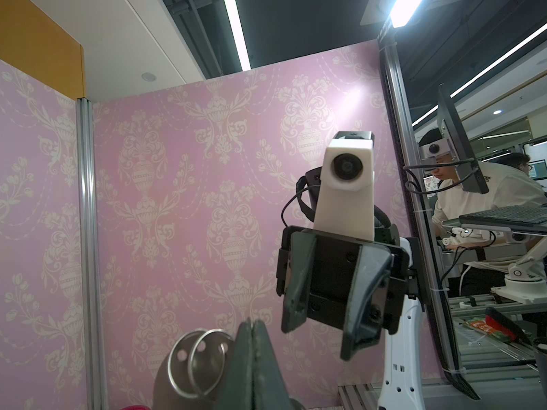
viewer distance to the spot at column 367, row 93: 28.7 inches
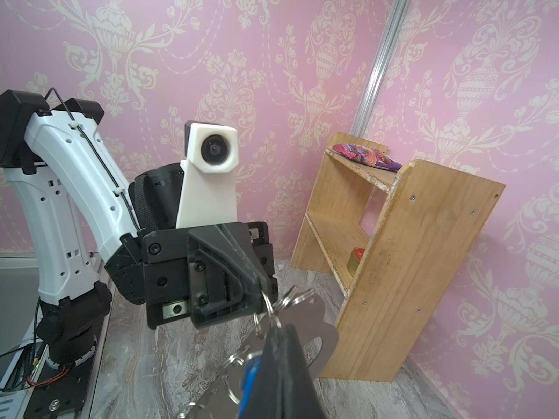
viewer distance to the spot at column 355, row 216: 33.3 inches
